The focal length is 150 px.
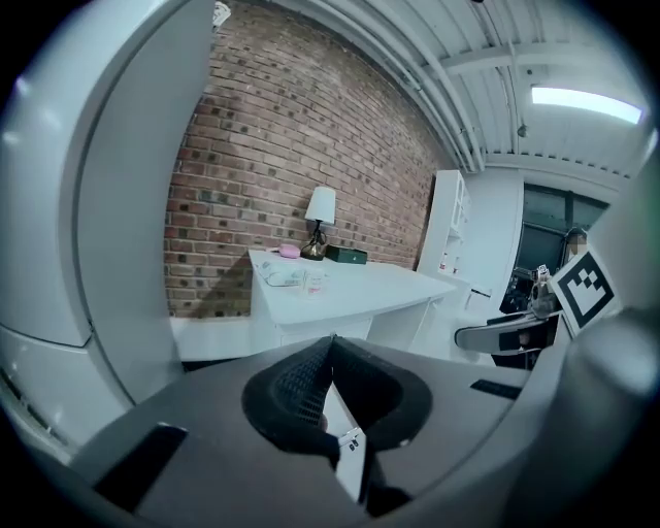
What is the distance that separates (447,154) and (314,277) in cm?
313.3

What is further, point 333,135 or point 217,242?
point 333,135

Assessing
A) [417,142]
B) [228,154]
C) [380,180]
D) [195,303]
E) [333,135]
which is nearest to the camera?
[228,154]

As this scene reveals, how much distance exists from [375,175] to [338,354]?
1.368 metres

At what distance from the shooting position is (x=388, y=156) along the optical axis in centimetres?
118.1

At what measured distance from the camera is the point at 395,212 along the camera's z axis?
4.690ft

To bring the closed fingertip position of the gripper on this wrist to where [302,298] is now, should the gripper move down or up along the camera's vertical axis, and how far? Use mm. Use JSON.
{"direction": "down", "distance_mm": 30}

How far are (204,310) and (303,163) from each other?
101.2cm

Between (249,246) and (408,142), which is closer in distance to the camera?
(249,246)

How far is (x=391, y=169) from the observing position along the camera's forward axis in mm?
1245

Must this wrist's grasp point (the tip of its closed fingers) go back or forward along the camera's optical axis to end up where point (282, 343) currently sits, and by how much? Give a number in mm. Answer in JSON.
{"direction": "forward", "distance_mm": 250}

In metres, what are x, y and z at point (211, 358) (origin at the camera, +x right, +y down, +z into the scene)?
(-0.720, 0.572, 0.716)

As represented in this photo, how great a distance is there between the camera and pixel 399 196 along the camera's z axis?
1.402m

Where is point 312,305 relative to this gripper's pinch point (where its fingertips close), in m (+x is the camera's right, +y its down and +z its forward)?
(-0.050, 0.042, 0.232)

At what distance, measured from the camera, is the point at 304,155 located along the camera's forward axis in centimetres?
80.4

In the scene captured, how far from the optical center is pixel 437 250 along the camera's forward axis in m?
1.670

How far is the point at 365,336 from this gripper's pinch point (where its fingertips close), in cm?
53.1

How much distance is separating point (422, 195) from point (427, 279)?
46.88 inches

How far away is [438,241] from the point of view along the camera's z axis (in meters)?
1.661

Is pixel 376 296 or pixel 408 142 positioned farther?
pixel 408 142

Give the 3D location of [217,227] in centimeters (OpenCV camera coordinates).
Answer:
(-56.5, -17.9, 66.0)

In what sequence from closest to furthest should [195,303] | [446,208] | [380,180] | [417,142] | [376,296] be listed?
[376,296] → [195,303] → [380,180] → [417,142] → [446,208]

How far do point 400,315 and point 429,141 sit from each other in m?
2.188

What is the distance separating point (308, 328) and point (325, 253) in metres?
0.714

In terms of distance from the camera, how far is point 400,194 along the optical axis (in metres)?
1.403

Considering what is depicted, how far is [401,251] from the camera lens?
1.669m

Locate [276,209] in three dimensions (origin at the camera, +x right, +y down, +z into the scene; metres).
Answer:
(-0.303, -0.298, 0.812)
